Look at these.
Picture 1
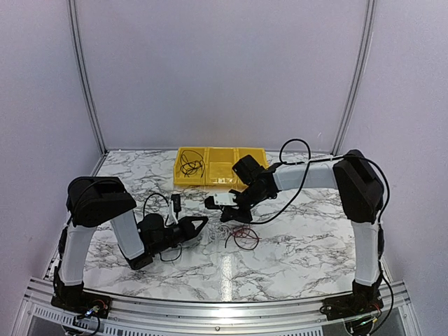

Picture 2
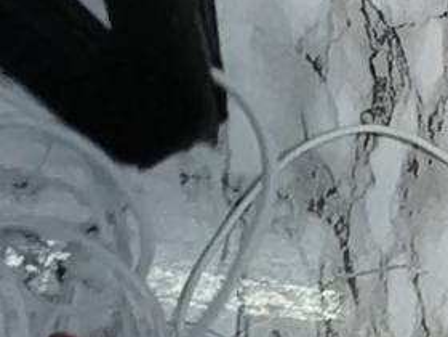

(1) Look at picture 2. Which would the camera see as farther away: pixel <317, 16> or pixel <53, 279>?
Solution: pixel <317, 16>
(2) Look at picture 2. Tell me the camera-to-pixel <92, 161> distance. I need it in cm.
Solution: about 12.1cm
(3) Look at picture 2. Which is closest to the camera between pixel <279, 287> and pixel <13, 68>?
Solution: pixel <13, 68>
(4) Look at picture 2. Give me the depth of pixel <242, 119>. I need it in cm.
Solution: about 13.0cm
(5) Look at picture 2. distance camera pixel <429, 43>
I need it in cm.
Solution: about 14.5cm
